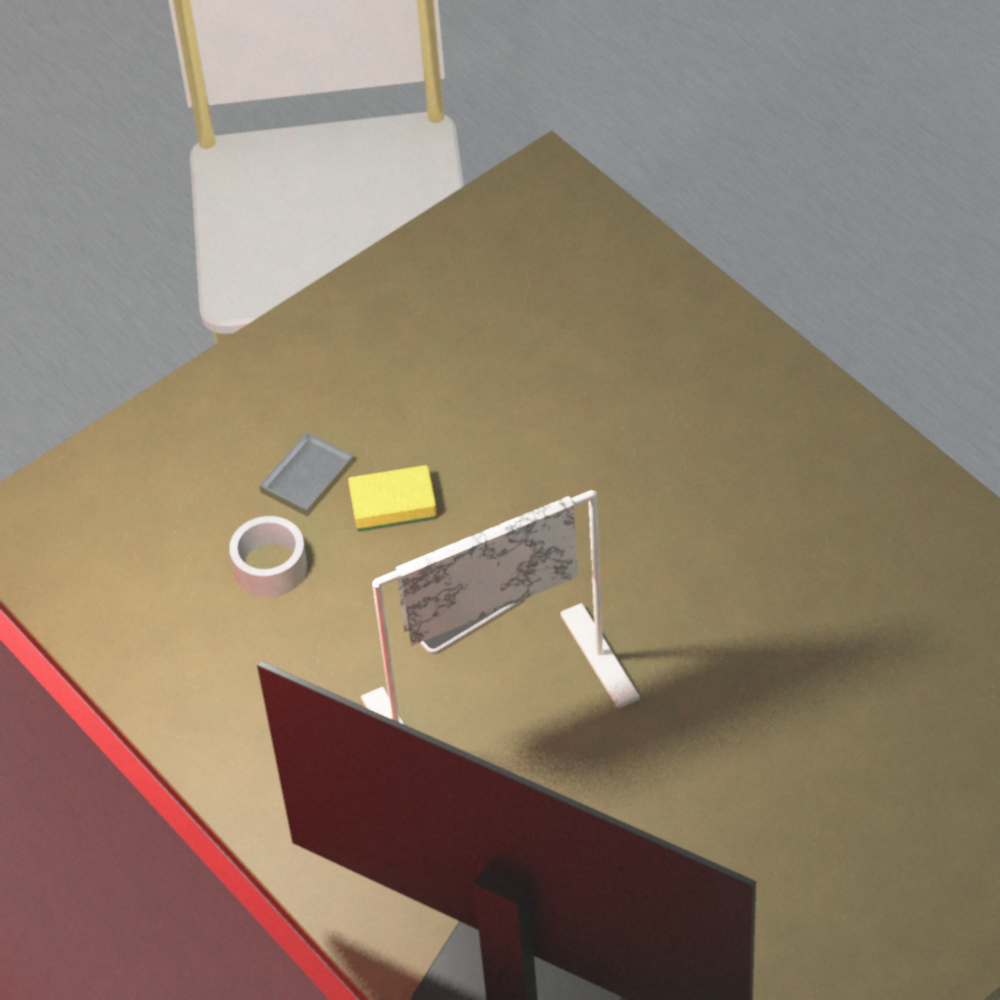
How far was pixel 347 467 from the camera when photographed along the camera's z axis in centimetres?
409.4

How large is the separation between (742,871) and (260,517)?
79.3 cm

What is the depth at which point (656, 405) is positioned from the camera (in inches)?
162.98

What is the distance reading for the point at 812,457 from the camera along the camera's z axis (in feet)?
13.361

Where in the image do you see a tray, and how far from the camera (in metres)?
[306, 474], 4.094 metres

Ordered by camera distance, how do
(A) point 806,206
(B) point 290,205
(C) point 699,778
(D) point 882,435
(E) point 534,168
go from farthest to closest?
(A) point 806,206 > (B) point 290,205 > (E) point 534,168 > (D) point 882,435 > (C) point 699,778

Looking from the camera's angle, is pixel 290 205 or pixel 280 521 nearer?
pixel 280 521

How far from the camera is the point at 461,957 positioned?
3.631 m

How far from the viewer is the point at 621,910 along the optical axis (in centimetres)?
330.7

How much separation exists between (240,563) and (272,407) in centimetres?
30.1

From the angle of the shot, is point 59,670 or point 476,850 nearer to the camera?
point 476,850

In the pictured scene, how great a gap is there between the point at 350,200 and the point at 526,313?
2.721 ft

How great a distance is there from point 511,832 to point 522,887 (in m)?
0.098

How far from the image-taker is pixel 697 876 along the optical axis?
3164 millimetres

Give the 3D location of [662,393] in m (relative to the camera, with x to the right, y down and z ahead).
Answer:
(0.218, -0.143, 4.152)

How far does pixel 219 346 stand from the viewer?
424.3 centimetres

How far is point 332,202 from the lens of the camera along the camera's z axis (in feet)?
16.396

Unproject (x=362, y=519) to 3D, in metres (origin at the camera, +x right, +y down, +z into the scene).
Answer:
(-0.179, 0.025, 4.015)
